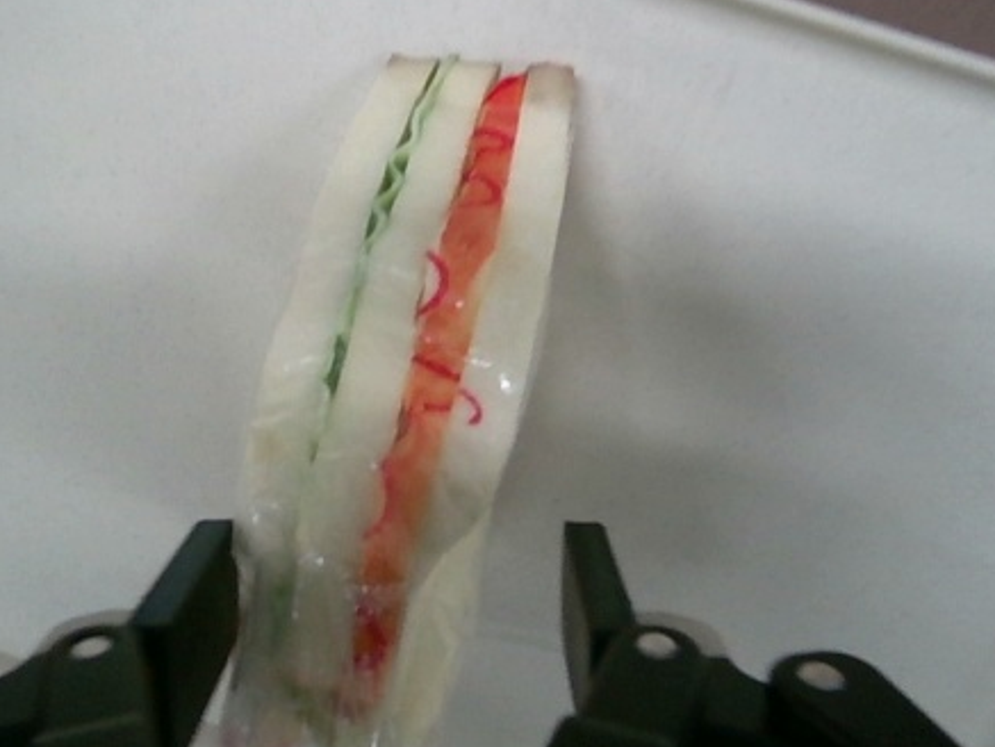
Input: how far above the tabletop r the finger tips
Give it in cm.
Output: The tool tip's height over the tabletop is 7.6 centimeters.
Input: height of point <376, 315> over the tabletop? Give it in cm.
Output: Point <376, 315> is 8.1 centimeters above the tabletop.
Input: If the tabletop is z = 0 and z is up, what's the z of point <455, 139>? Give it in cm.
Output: Point <455, 139> is 5.5 centimeters above the tabletop.
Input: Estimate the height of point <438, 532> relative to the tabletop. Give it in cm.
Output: Measured up from the tabletop, point <438, 532> is at 9.1 centimeters.
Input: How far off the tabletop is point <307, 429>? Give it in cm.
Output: Point <307, 429> is 8.9 centimeters above the tabletop.
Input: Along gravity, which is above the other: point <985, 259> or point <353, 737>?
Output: The one that's higher is point <353, 737>.
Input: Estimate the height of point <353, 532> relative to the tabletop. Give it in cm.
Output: Measured up from the tabletop, point <353, 532> is at 9.3 centimeters.
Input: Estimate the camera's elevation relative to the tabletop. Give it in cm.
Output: The camera is 21.9 centimeters above the tabletop.
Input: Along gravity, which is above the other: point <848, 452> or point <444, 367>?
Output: The one that's higher is point <444, 367>.
